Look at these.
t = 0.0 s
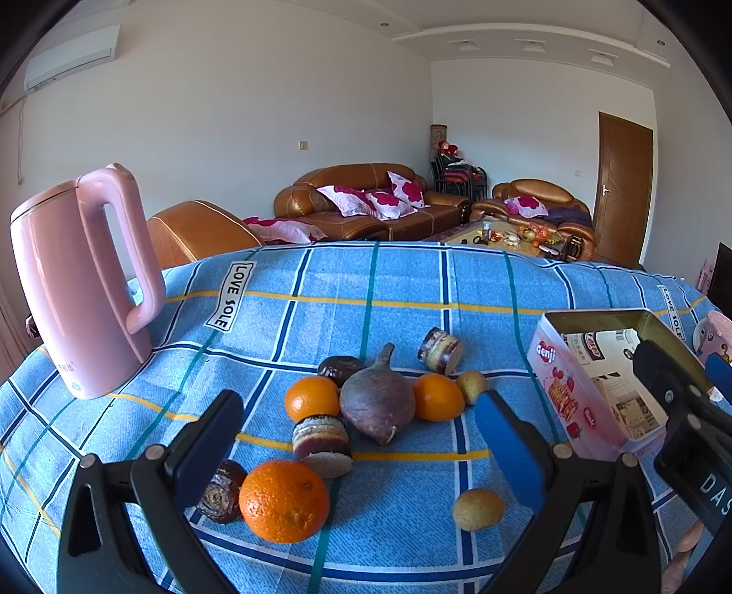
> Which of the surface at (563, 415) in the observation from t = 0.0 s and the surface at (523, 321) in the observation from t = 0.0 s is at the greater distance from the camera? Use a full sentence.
The surface at (523, 321) in the observation from t = 0.0 s is the more distant one.
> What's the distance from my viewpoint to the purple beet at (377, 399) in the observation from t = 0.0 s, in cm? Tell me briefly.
15.5 cm from the camera.
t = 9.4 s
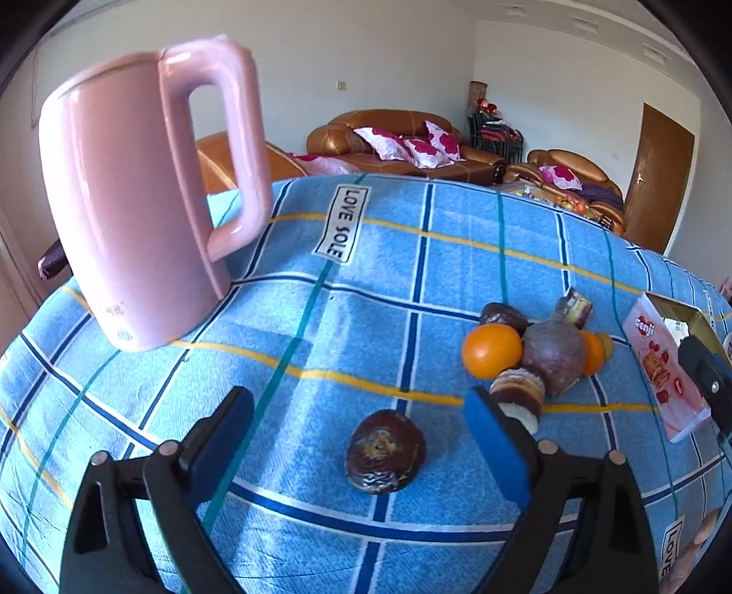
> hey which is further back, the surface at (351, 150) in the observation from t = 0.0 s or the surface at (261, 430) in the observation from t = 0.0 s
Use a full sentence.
The surface at (351, 150) in the observation from t = 0.0 s sits farther back.
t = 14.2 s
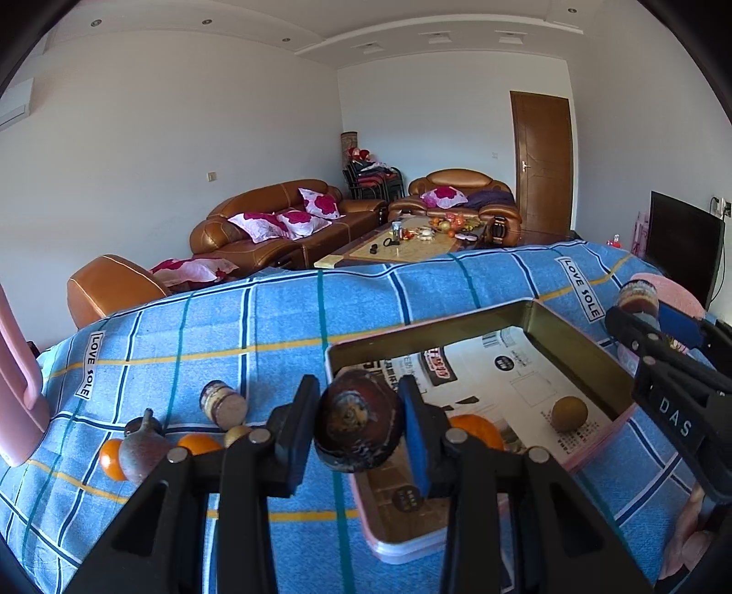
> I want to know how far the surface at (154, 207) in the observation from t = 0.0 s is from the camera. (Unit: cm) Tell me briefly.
152.0 cm.
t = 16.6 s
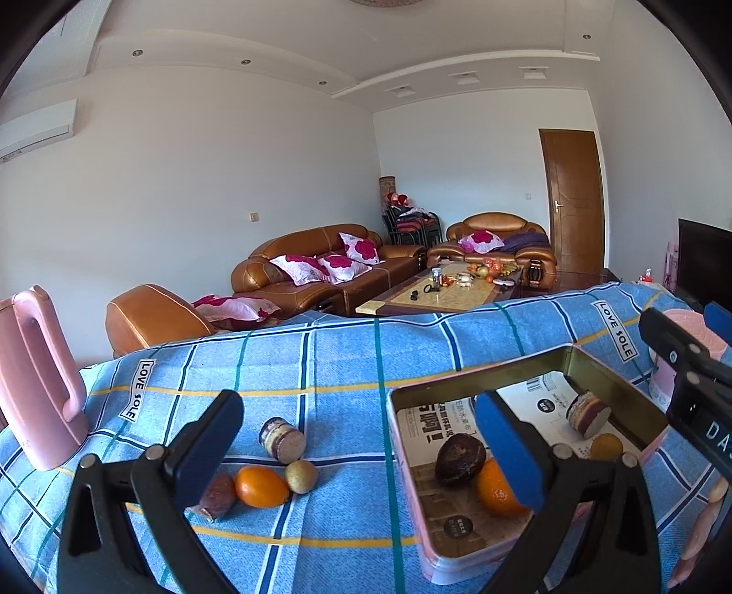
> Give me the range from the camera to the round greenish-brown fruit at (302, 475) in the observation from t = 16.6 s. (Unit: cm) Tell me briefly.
Roughly 17.4 cm.
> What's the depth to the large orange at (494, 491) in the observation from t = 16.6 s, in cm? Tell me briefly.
12.6 cm.
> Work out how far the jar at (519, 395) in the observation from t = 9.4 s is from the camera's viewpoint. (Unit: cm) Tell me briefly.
About 12.2 cm from the camera.
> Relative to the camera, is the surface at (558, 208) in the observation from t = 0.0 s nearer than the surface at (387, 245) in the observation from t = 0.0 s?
no
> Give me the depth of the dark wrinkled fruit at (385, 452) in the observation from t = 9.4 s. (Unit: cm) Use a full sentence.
The dark wrinkled fruit at (385, 452) in the observation from t = 9.4 s sits about 10.7 cm away.
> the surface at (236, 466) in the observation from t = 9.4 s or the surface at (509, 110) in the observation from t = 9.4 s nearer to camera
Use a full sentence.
The surface at (236, 466) in the observation from t = 9.4 s is closest.
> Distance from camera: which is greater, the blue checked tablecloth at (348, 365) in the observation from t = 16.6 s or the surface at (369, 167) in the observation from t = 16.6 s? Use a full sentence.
The surface at (369, 167) in the observation from t = 16.6 s is more distant.
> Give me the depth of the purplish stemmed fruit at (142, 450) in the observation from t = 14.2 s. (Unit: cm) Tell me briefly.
12.7 cm.
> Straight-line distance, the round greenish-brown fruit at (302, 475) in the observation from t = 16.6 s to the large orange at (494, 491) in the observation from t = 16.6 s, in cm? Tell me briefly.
About 13.0 cm apart.
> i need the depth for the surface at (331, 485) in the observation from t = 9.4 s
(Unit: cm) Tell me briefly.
11.5 cm from the camera.
